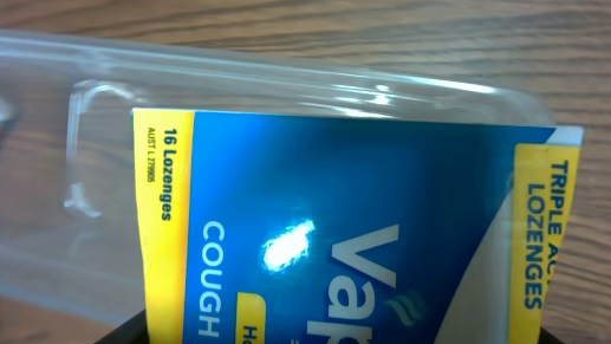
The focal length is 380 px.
When point (232,168) and point (223,66) are compared by camera distance, the farther is point (223,66).
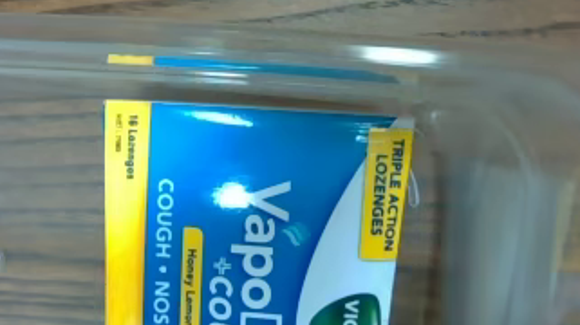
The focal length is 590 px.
When point (40,31) and point (327,157) are compared by camera distance, the farther is point (40,31).
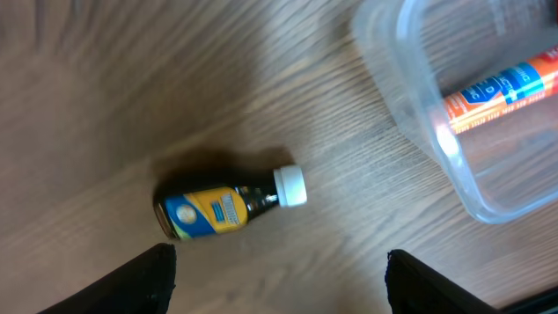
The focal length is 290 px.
When point (369,149) and point (374,231) are compared by camera distance, the farther is point (374,231).
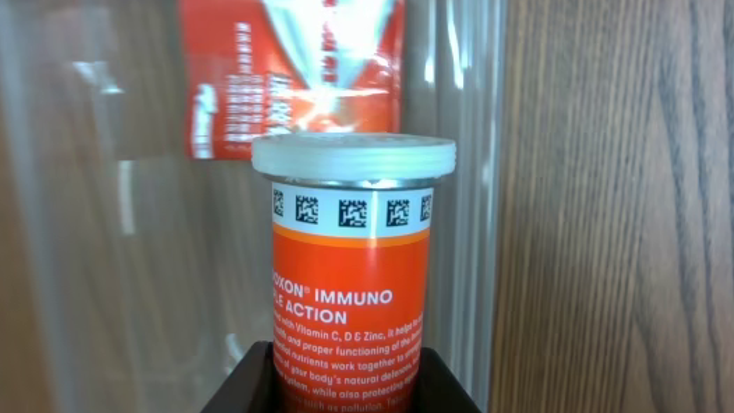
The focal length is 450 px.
When point (203,272) and point (412,3) are compared by camera distance, the farther is point (203,272).
